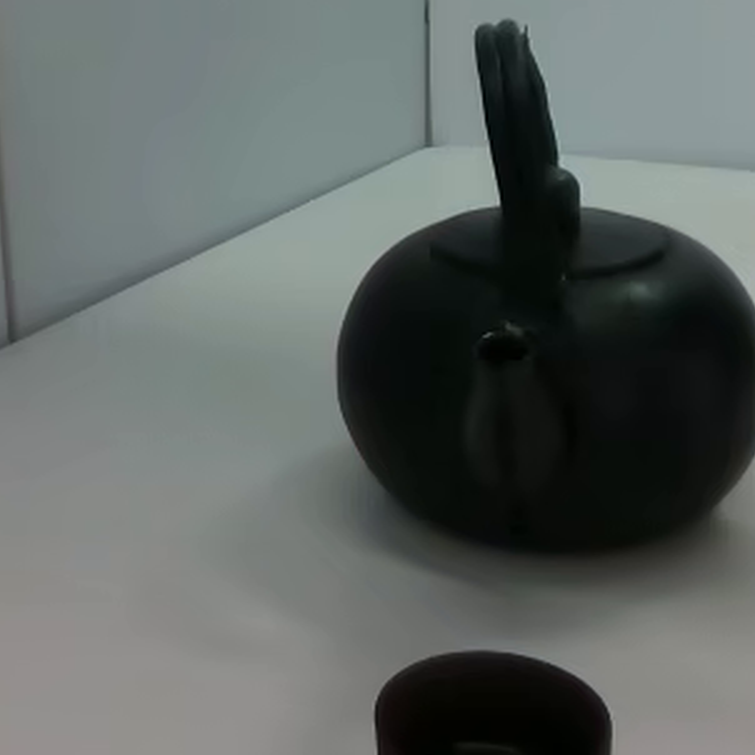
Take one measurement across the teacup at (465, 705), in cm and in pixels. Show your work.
Physical size ~ 5.0 cm
Edges: (376, 705), (606, 705)
Apparent size = 606 - 376 = 230 px
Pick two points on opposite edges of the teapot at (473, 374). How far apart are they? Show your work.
Physical size ~ 11.6 cm
Edges: (367, 466), (649, 223)
Apparent size = sqrt((649 - 367)**2 + (466 - 223)**2) = 372 px
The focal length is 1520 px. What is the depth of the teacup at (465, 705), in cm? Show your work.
Distance from the camera = focal length * physical size / apparent size = 1520 * 5.0 / 230 = 33.0 cm
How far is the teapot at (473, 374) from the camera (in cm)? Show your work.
Distance from the camera = focal length * physical size / apparent size = 1520 * 11.6 / 372 = 47.4 cm
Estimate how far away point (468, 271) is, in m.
0.46
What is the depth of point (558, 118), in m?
0.95
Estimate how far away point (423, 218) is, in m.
0.83
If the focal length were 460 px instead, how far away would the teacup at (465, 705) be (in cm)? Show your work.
Distance from the camera = focal length * physical size / apparent size = 460 * 5.0 / 230 = 10.0 cm
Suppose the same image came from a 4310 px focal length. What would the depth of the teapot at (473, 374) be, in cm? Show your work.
Distance from the camera = focal length * physical size / apparent size = 4310 * 11.6 / 372 = 134.4 cm
